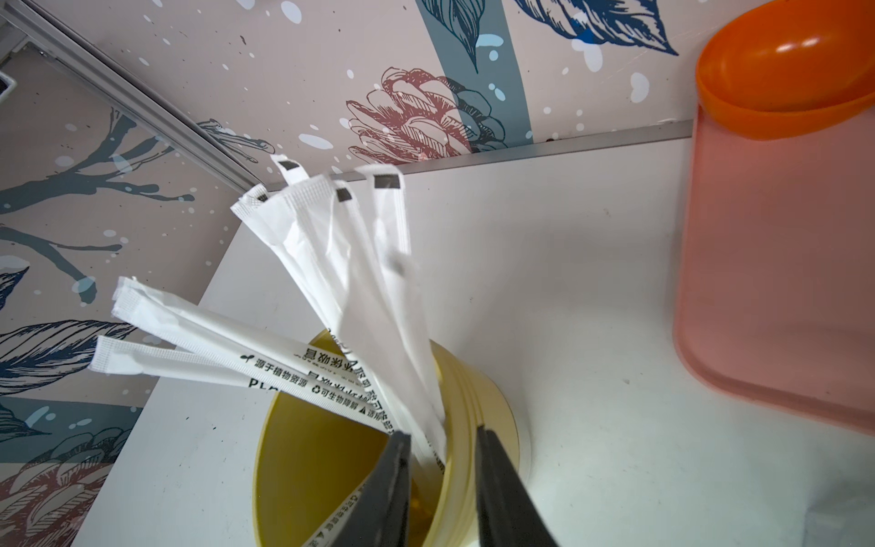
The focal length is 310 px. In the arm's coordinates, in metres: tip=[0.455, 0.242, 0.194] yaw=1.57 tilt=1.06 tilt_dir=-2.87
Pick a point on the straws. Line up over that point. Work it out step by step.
Straws: pixel (359, 294)
Where the gripper would land: (541, 459)
Offset right in the image ≈ -0.023 m
Offset up in the image ≈ 0.044 m
Image right, in the arm's axes = (cos(yaw), sin(yaw)) = (cos(1.57), sin(1.57)) = (0.001, 1.000)
Image up, in the arm's axes = (-sin(yaw), cos(yaw)) = (-1.000, 0.001)
Move = offset right × image right + offset up × image up = -0.023 × (0.001, 1.000) + 0.044 × (-1.000, 0.001) = (-0.044, -0.023) m
Target = tip + move = (0.455, 0.242) + (-0.044, -0.023) = (0.411, 0.219) m
Length of the move = √((-0.044)² + (-0.023)²) = 0.050 m
Lined up before moving (within 0.02 m)? 0.050 ≥ 0.02, so no
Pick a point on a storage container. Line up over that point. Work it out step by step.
Storage container: pixel (293, 450)
Where the gripper would land: (541, 459)
Offset right in the image ≈ -0.114 m
Offset up in the image ≈ 0.001 m
Image right, in the arm's axes = (cos(yaw), sin(yaw)) = (cos(1.57), sin(1.57)) = (0.001, 1.000)
Image up, in the arm's axes = (-sin(yaw), cos(yaw)) = (-1.000, 0.001)
Move = offset right × image right + offset up × image up = -0.114 × (0.001, 1.000) + 0.001 × (-1.000, 0.001) = (-0.001, -0.114) m
Target = tip + move = (0.455, 0.242) + (-0.001, -0.114) = (0.454, 0.128) m
Length of the move = √((-0.001)² + (-0.114)²) = 0.114 m
Lined up before moving (within 0.02 m)? 0.114 ≥ 0.02, so no
